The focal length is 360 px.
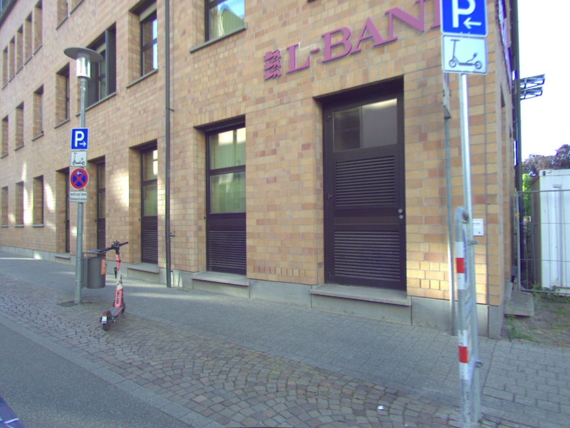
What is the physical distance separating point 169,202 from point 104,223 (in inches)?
143

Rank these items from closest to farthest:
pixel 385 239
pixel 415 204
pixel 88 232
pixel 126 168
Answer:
pixel 415 204 < pixel 385 239 < pixel 126 168 < pixel 88 232

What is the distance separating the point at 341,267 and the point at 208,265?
10.7 ft

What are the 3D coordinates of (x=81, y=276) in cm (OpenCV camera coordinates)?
(-608, 183, 1031)

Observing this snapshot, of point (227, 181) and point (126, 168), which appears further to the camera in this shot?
point (126, 168)

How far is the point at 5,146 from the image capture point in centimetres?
1930

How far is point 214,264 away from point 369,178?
12.7 ft

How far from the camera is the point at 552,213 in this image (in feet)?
22.4

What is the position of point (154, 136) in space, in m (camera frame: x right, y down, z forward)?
(-3.27, -1.89, 8.70)

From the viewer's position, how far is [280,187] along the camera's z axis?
21.0ft

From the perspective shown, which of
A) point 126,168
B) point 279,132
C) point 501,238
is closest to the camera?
point 501,238

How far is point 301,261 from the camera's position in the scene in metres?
6.11

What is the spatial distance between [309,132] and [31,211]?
594 inches

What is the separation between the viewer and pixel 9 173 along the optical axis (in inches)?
713

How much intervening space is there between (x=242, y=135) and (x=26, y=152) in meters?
14.1

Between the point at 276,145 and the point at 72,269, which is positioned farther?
the point at 72,269

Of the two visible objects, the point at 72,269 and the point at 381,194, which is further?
the point at 72,269

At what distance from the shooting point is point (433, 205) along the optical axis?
501cm

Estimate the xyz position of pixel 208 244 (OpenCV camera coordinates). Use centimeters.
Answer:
(-172, 67, 786)

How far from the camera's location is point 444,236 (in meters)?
4.91

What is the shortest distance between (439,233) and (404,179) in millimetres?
1002

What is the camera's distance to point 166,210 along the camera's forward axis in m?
8.30

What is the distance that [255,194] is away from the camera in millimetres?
6723
